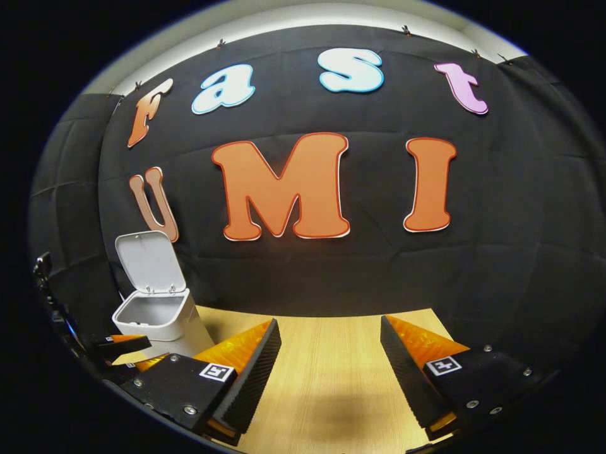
**The point at (233, 209) vs the point at (394, 358): is the first one farther from the camera? (Y/N)**
Y

**If you measured from the camera, would the point at (430, 356) or the point at (154, 176) be closer?**
the point at (430, 356)

**Tell me the distance from the viewpoint to the point at (382, 285). (in cm)**
58.1 centimeters

**Estimate the distance that separates the point at (266, 99) and the point at (154, 176). (in cm)**
40.8 centimeters

